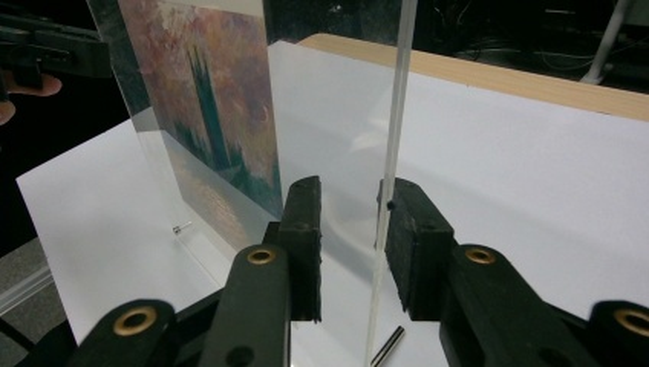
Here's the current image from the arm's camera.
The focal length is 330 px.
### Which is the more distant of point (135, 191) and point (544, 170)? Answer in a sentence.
That's point (135, 191).

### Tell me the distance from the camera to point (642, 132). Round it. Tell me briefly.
Approximately 13 inches.

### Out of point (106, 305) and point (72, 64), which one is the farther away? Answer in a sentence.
My answer is point (106, 305).

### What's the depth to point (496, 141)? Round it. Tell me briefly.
14 inches, roughly.

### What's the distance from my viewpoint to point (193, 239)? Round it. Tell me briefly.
Around 13 inches.

